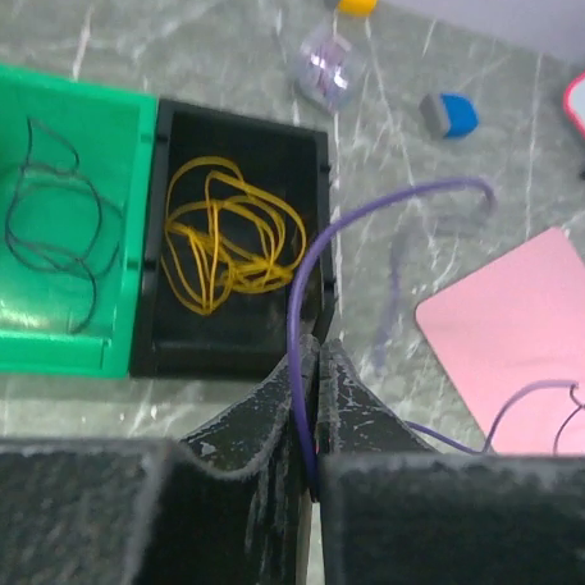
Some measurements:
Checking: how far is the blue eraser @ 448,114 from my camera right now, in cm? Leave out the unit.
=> 54.8
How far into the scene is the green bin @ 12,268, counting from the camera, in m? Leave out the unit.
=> 0.366
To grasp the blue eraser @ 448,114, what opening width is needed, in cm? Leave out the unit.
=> 5.5
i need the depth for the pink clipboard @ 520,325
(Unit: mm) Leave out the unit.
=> 510
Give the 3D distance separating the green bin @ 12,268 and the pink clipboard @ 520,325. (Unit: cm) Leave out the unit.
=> 41.3
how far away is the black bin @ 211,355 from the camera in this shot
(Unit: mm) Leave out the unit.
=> 354
